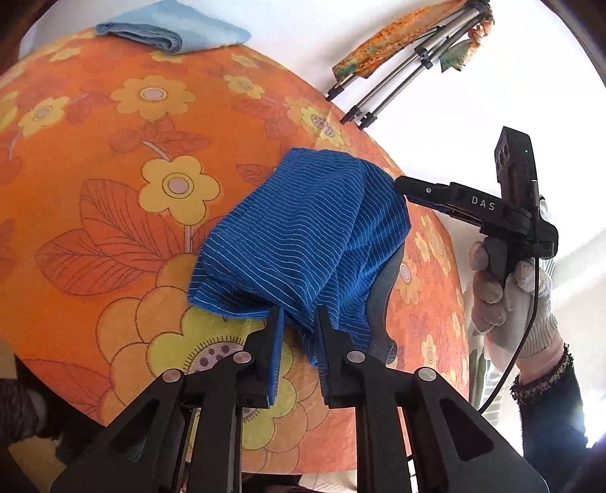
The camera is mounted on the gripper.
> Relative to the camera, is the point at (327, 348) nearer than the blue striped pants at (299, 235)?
yes
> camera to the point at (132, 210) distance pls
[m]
approximately 0.13 m
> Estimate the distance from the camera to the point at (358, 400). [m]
approximately 0.06 m
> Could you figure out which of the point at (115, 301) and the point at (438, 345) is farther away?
the point at (438, 345)
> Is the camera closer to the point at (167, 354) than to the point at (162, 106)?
yes
